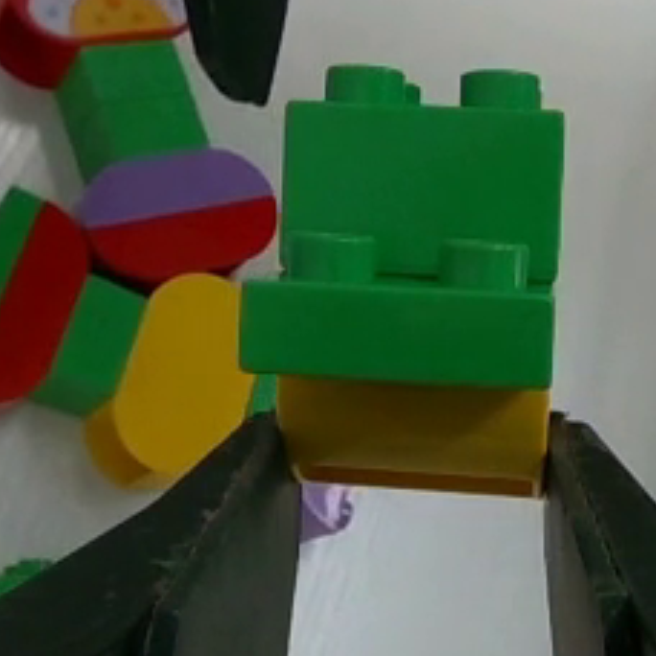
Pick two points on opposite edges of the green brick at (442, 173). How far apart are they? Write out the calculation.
Physical size ~ 3.1 cm
Edge pixels: (286, 167), (562, 179)
Size in pixels = sqrt((562 - 286)**2 + (179 - 167)**2) = 276 px
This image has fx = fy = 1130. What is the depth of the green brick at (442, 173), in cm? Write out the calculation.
Distance from the camera = focal length * physical size / size in pixels = 1130 * 3.1 / 276 = 12.7 cm
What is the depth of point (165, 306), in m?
0.33
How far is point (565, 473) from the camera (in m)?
0.12
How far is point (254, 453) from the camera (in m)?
0.13
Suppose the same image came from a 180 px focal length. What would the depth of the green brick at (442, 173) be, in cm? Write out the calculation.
Distance from the camera = focal length * physical size / size in pixels = 180 * 3.1 / 276 = 2.0 cm
